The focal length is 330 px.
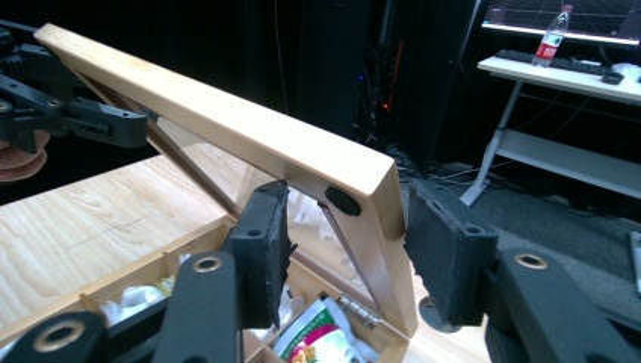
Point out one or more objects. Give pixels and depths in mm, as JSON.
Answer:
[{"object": "bottle", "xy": [554, 35], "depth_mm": 1249}]

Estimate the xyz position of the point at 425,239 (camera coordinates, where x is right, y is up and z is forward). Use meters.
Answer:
(0.028, -0.015, 0.087)

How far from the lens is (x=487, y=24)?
61.94 inches

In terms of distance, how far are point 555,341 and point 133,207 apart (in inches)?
20.91

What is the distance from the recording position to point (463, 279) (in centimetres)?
7.2

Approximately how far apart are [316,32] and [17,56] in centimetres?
142.3

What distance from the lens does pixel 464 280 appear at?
0.238 feet

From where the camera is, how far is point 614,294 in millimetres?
1319

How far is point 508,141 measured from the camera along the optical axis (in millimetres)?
1716

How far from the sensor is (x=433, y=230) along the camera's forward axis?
8.3 centimetres

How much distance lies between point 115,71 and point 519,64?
1.59 metres

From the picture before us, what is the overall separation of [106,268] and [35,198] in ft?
0.68

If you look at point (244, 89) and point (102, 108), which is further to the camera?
point (244, 89)

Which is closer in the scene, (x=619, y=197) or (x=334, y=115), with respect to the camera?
(x=334, y=115)

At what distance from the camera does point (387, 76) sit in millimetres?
1984

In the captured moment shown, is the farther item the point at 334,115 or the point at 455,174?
the point at 455,174

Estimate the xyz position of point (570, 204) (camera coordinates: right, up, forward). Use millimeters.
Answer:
(1427, -133, 1855)

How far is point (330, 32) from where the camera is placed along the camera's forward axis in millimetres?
1447
